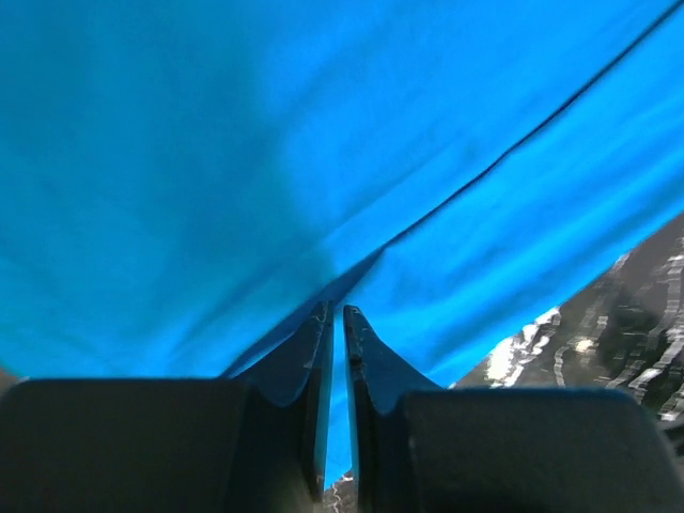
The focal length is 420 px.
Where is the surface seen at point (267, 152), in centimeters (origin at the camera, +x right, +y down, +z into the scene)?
(-2.5, -3.6, 13.7)

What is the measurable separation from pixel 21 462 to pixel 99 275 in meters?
0.134

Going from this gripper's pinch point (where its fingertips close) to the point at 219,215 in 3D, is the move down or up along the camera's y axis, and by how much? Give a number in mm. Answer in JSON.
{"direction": "up", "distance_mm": 35}

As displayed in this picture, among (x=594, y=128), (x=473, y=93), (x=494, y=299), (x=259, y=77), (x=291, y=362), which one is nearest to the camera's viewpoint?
(x=291, y=362)

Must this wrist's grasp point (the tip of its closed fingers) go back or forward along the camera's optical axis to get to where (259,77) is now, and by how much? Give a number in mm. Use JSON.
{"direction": "back", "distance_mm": 25}

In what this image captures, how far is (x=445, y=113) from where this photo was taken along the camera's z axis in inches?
5.77

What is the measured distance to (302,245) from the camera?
0.520 feet

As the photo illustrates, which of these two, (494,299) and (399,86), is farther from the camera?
(494,299)

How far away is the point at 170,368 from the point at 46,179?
3.34 inches

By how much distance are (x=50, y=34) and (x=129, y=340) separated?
0.108 m

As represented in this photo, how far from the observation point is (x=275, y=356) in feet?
0.316

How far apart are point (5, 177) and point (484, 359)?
0.721ft

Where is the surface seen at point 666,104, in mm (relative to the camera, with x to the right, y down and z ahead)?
(129, -63, 165)

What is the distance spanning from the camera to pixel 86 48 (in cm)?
10.8

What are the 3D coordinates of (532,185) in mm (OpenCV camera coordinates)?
(79, -31, 173)

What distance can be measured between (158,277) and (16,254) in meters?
0.045

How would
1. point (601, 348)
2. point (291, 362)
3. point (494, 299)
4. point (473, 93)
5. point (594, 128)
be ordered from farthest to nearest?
point (601, 348)
point (494, 299)
point (594, 128)
point (473, 93)
point (291, 362)

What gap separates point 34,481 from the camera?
0.030 metres

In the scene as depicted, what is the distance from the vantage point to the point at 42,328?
155 millimetres

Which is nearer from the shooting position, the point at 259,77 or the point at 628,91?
the point at 259,77

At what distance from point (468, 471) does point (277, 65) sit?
0.121 meters

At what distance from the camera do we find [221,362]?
0.570 ft

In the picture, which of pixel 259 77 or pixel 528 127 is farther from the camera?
pixel 528 127

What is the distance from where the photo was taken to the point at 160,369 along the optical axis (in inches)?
6.72

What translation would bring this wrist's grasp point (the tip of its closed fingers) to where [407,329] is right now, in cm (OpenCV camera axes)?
(3.1, 1.2, 4.1)

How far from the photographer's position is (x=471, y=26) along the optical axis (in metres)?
0.132

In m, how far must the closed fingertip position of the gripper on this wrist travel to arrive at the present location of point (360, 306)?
0.029
